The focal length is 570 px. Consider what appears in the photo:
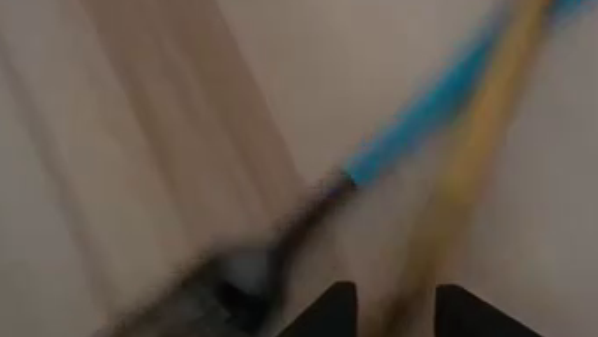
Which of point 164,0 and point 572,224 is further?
point 164,0

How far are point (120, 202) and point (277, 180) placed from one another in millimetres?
36

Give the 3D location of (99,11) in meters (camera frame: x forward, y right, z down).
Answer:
(0.139, -0.045, -0.036)

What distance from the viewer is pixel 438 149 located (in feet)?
0.387

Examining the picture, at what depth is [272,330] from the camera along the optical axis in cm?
11.9

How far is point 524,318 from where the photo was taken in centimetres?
11.0

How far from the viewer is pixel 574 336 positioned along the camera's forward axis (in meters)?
0.107

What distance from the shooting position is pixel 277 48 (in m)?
0.128

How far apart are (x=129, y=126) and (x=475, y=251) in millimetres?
81

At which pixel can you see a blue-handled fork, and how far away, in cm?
(461, 94), 11.9 cm

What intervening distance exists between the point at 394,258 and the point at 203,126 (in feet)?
0.166

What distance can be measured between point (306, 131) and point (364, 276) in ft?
0.109

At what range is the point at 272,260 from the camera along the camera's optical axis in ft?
0.396

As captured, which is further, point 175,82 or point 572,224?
point 175,82

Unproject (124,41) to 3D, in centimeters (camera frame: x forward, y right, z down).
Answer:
(13.6, -3.9, -2.8)

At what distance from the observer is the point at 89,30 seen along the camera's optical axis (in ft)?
0.454

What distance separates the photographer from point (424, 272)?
0.377 feet

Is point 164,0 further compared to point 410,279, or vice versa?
point 164,0
